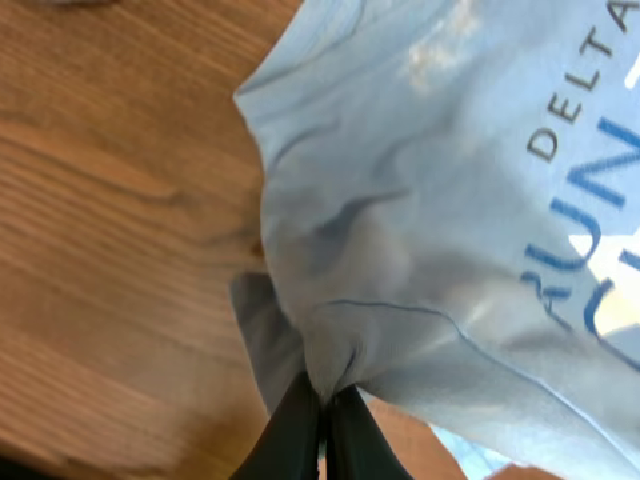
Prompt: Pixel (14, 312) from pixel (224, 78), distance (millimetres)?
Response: Approx. 177 mm.

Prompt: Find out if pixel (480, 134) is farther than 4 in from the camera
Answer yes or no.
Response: Yes.

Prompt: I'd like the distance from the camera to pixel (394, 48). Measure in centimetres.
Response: Approx. 20.0 cm.

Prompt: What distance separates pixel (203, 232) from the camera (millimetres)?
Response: Approx. 226 mm.

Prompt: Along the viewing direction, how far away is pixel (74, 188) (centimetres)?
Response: Approx. 22.4 cm.

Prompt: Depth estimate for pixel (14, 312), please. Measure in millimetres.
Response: Approx. 243 mm.

